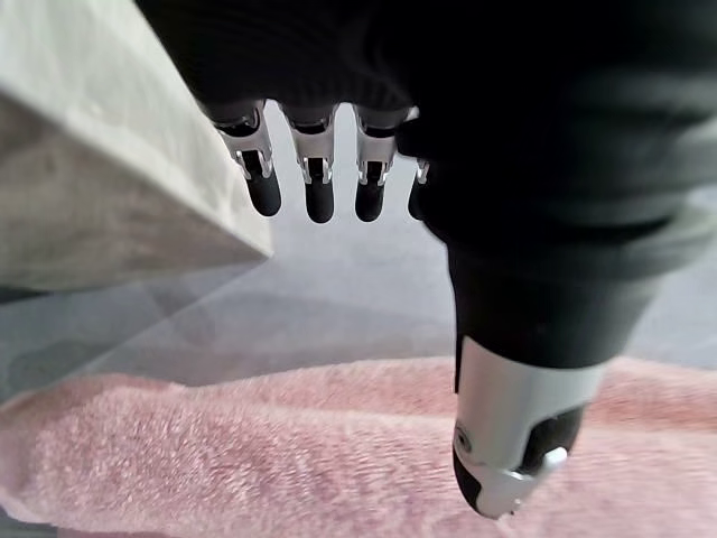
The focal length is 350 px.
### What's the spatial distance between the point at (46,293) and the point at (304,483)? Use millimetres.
Approximately 222 millimetres

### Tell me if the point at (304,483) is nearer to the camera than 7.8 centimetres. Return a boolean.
False

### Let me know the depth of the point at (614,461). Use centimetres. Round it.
Approximately 12 centimetres

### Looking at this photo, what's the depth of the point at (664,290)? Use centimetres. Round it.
Approximately 21 centimetres

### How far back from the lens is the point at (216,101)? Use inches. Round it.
Approximately 3 inches

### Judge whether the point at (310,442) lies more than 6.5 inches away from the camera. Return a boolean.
False

